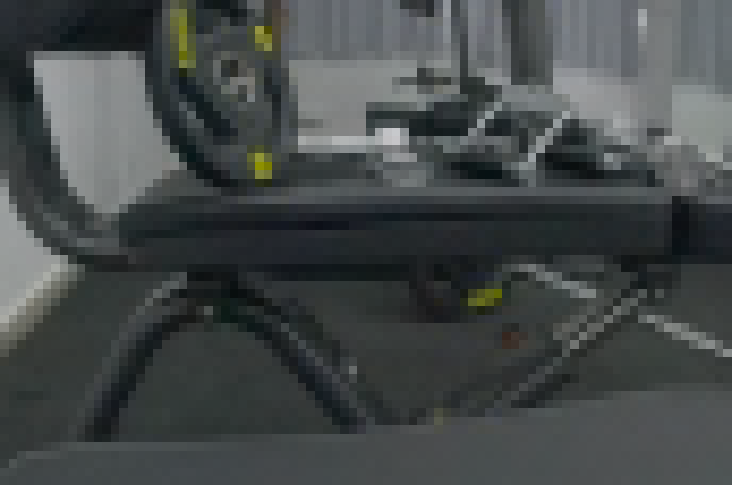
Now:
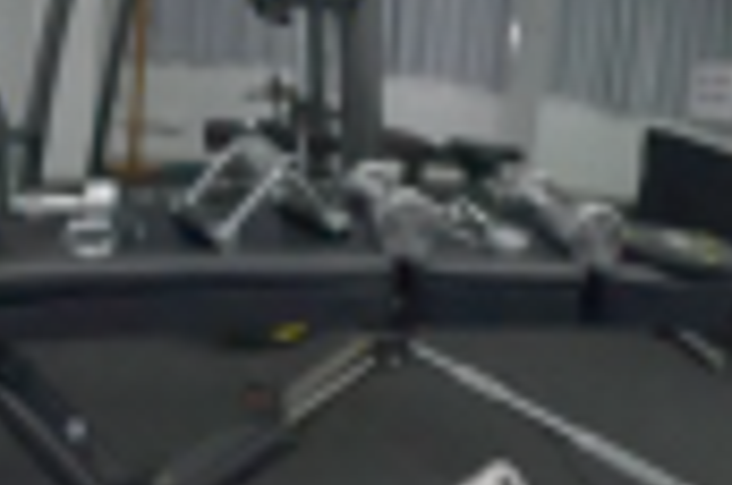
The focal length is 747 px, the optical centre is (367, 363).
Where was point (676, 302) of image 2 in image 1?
out of view
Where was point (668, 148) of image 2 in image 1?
out of view
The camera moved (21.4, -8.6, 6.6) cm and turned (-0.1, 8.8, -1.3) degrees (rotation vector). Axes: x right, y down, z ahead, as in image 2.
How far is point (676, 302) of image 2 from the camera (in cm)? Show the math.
In image 1: out of view, so can't triangulate
Estimated depth ≈ 89.0 cm
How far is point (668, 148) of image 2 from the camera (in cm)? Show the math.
In image 1: out of view, so can't triangulate
Estimated depth ≈ 288.2 cm
